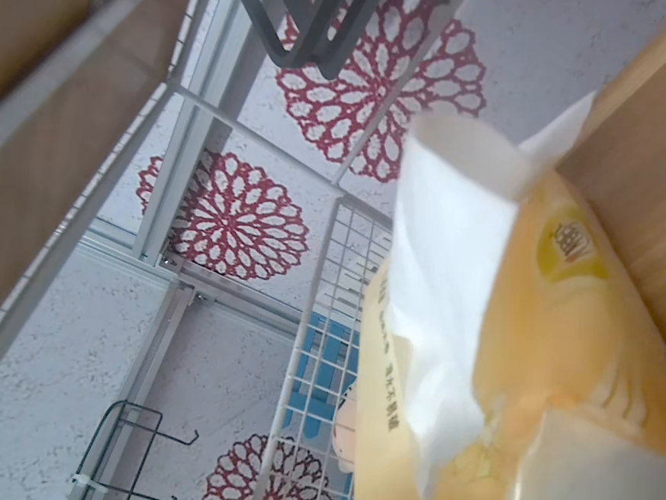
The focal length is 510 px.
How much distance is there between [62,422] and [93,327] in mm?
116

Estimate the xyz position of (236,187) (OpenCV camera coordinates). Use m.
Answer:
(-0.105, -0.065, 0.670)

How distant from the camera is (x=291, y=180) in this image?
646 millimetres

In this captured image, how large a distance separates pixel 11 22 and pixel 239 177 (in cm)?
55.4

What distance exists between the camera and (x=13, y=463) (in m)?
0.595

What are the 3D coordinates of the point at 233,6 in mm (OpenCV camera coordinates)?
(-75, -186, 486)

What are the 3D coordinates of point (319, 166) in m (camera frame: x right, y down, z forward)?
(-0.008, -0.086, 0.621)

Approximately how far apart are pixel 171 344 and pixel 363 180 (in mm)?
325

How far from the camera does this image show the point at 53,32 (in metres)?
0.127

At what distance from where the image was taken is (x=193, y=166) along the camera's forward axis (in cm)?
61.4

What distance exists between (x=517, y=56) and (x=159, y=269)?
52.4 cm

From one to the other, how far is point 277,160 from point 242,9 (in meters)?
0.174

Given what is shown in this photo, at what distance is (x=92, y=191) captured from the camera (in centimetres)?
22.0

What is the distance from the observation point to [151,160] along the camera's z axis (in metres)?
0.666

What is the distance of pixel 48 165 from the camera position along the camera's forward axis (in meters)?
0.164

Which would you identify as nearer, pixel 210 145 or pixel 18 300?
pixel 18 300

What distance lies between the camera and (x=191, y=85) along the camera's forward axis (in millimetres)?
553

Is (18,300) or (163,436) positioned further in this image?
(163,436)

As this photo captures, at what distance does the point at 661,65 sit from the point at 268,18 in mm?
303

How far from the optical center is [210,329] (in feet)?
2.490
